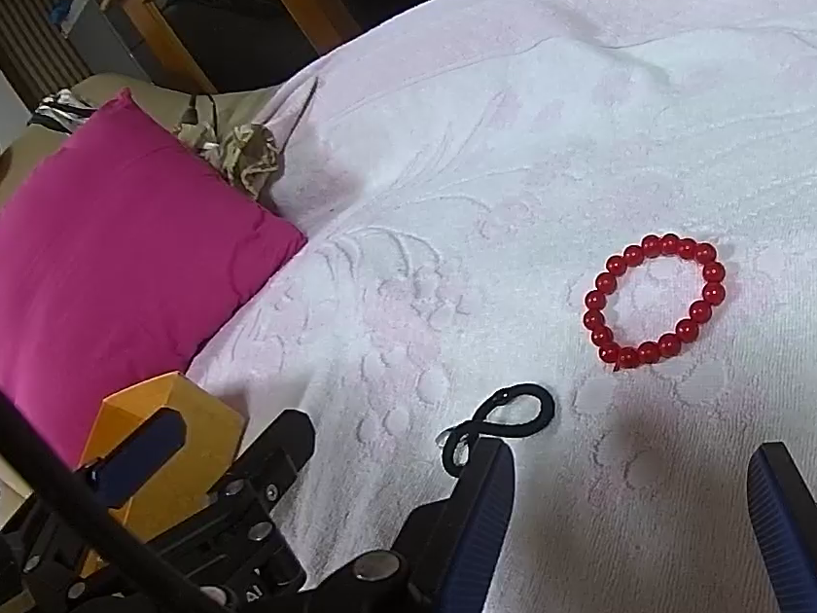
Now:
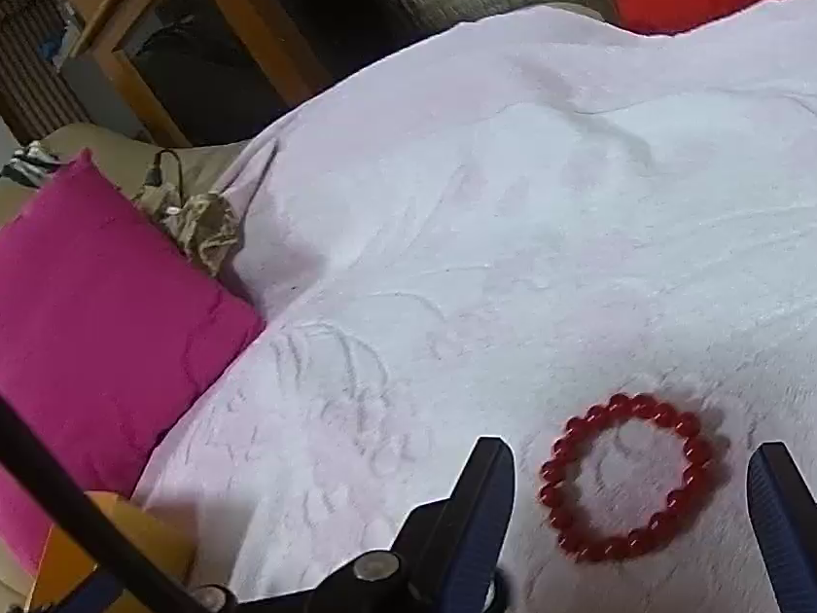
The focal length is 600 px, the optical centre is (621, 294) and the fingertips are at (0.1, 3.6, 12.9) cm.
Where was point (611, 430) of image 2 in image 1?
[643, 265]
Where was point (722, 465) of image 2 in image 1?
[733, 284]
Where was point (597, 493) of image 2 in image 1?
[632, 313]
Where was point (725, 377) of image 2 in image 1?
[733, 225]
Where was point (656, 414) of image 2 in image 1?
[680, 249]
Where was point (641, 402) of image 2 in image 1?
[668, 240]
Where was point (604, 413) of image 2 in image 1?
[638, 251]
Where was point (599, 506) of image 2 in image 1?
[634, 323]
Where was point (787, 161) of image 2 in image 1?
[783, 79]
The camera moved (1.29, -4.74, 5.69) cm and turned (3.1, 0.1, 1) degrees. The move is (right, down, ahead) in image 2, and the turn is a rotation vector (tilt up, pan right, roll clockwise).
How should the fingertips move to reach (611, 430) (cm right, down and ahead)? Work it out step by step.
In image 1: (643, 265)
Lens distortion: small
Without the rotation = (643, 265) rotated by (-3.1, -0.1, -1) degrees = (642, 297)
Disparity in y = 297 − 430 = -133 px
Pixels from centre = 297 − 294 = 3 px
Depth = (focal length × move down − pixels from centre × move ahead) / disparity = (600 × (-4.74) − 3 × 5.69) / (-133) = (-2844 − 17.07) / (-133) = -2861.07 / (-133) = 21.5 cm
Right of the camera = (x − centre x) × depth / focal length = (611 − 621) × 21.5 / 600 = -0.4 cm
Down from the camera = (y − centre y) × depth / focal length = (430 − 294) × 21.5 / 600 = 4.9 cm
Offset = (right, down, depth) − fingertips = (-0.4, 4.9, 21.5) − (0.1, 3.6, 12.9) = (-0.5, 1.3, 8.6) cm
Between the fingers? no
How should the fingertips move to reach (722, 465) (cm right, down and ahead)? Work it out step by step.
In image 1: (733, 284)
Lens distortion: small
Without the rotation = (733, 284) rotated by (-3.1, -0.1, -1) degrees = (732, 315)
Disparity in y = 315 − 465 = -150 px
Pixels from centre = 315 − 294 = 21 px
Depth = (focal length × move down − pixels from centre × move ahead) / disparity = (600 × (-4.74) − 21 × 5.69) / (-150) = (-2844 − 119.49) / (-150) = -2963.49 / (-150) = 19.8 cm
Right of the camera ≈ 3.4 cm
Down from the camera ≈ 5.9 cm
Offset = (right, down, depth) − fingertips = (3.4, 5.9, 19.8) − (0.1, 3.6, 12.9) = (3.3, 2.3, 6.9) cm
Between the fingers? no
